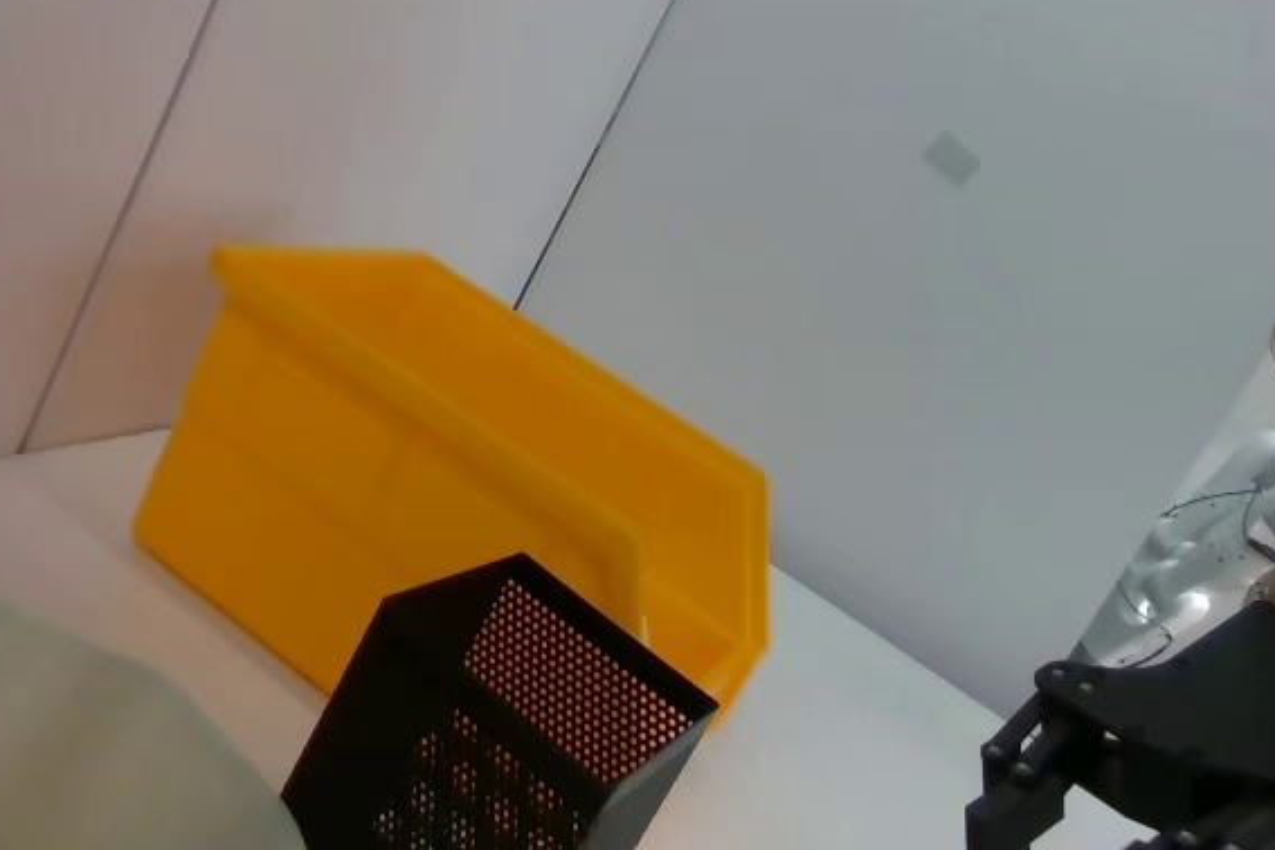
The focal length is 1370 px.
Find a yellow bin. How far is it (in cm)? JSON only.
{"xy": [383, 435], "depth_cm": 45.4}
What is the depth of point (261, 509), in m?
0.480
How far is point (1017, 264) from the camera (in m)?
0.796
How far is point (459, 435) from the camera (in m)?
0.440
